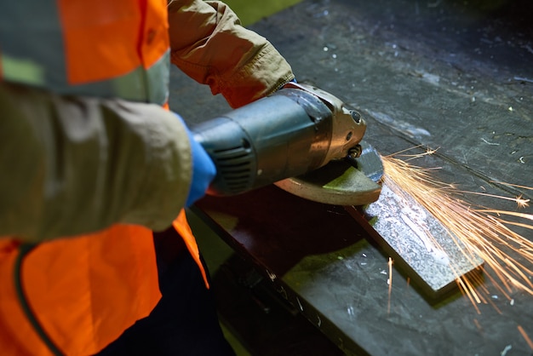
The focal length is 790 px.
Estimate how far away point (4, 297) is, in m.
0.99
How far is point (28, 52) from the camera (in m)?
0.87
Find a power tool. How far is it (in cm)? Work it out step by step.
Location: (294, 147)
Edge pixels: (193, 134), (379, 159)
Span in the image = sqrt((379 - 193)^2 + (159 - 134)^2) = 188 px
True span ≈ 27.7 cm
Depth = focal length * true span / span in the image = 790 * 27.7 / 188 = 116.4 cm
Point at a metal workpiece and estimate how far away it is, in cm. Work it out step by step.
Location: (416, 242)
Edge pixels: (372, 203), (472, 276)
Span in the image = sqrt((472 - 372)^2 + (276 - 203)^2) = 124 px
True span ≈ 19.4 cm
Depth = focal length * true span / span in the image = 790 * 19.4 / 124 = 123.6 cm
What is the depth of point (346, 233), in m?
1.28
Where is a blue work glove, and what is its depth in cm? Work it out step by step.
Location: (198, 169)
Edge pixels: (179, 115), (200, 198)
Span in the image = sqrt((200 - 179)^2 + (198 - 115)^2) = 86 px
True span ≈ 11.1 cm
Depth = focal length * true span / span in the image = 790 * 11.1 / 86 = 102.0 cm
